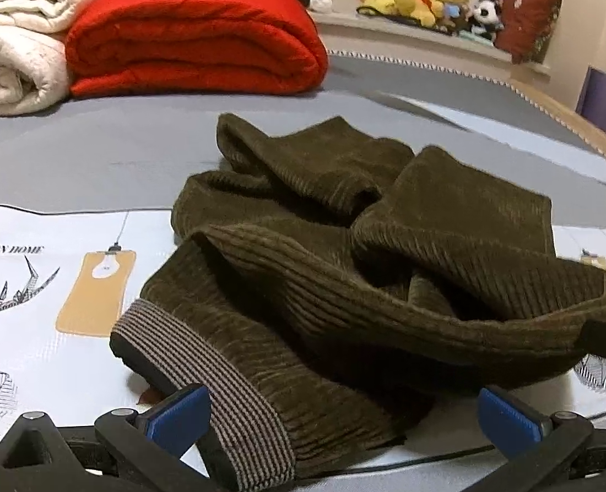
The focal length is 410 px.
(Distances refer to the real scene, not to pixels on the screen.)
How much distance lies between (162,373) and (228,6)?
0.714m

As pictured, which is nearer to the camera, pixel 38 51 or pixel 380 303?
pixel 380 303

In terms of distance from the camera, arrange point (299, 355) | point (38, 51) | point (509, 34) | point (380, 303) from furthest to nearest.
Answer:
point (509, 34), point (38, 51), point (299, 355), point (380, 303)

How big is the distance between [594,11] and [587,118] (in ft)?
1.600

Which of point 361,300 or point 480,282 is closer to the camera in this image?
point 361,300

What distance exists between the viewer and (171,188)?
0.505m

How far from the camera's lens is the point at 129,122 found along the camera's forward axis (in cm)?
67.6

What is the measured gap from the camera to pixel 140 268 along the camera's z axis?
38.2 centimetres

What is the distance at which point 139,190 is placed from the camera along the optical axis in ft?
1.631

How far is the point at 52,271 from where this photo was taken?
36.6cm

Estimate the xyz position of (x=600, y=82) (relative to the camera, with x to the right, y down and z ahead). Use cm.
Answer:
(102.1, -62.3, 108.7)

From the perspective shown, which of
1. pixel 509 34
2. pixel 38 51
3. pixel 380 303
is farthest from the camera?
pixel 509 34

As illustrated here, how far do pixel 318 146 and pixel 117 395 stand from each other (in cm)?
48.3

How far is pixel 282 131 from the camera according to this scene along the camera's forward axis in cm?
68.0

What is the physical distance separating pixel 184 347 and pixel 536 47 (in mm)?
1610

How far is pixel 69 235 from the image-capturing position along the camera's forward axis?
1.361 ft

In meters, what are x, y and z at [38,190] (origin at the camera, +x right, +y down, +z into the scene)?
(-0.372, -0.087, 0.485)

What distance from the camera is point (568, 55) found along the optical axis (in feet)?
3.997

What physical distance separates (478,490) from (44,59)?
93.7 cm

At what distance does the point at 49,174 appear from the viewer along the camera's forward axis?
0.521 meters

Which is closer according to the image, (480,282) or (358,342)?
(358,342)

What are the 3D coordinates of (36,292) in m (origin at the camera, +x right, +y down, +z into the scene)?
(-0.265, 0.037, 0.340)

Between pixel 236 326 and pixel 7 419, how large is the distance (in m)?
0.203
